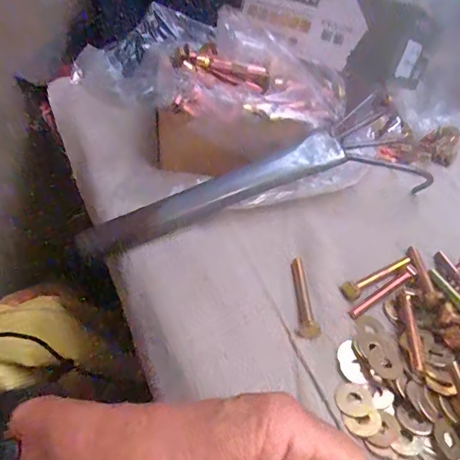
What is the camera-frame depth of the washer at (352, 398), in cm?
26.6
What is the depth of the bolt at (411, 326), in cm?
29.2
